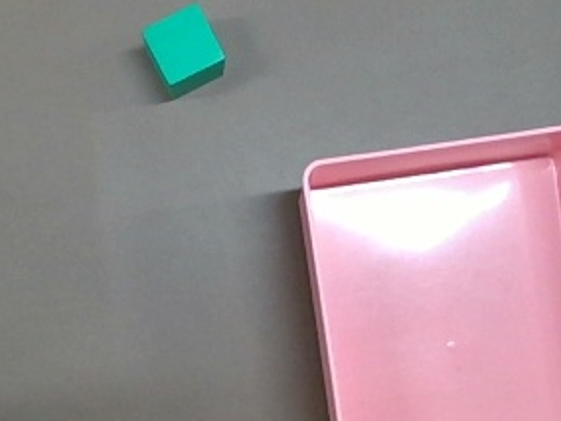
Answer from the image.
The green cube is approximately 50 mm in width.
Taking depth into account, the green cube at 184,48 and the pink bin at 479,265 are 303 mm apart.
